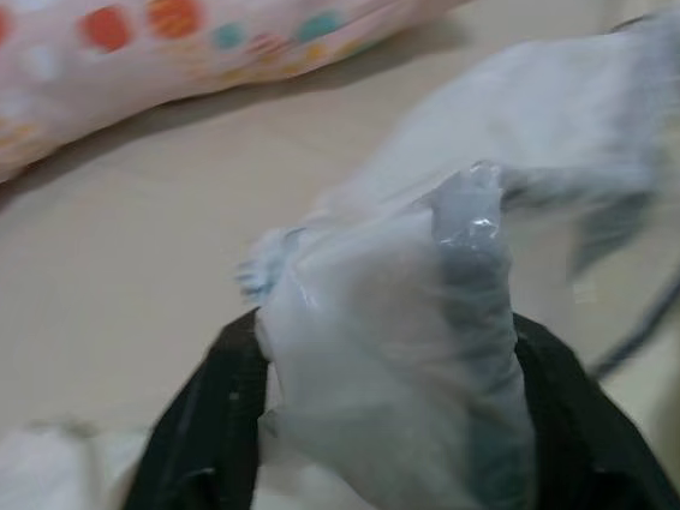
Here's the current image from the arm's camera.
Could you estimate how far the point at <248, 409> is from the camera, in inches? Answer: 3.0 inches
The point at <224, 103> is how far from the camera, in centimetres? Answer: 41.2 centimetres
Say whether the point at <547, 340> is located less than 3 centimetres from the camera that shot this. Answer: no
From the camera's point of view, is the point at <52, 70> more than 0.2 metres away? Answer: yes
